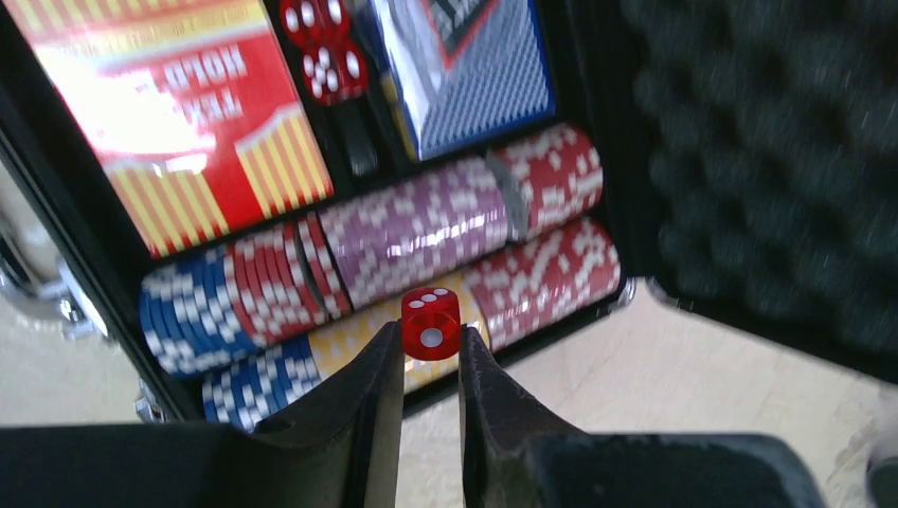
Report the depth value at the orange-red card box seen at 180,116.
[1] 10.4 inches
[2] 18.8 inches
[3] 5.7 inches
3
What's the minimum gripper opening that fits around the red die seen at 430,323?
0.7 inches.
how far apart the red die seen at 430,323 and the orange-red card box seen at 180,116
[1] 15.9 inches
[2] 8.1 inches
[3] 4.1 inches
3
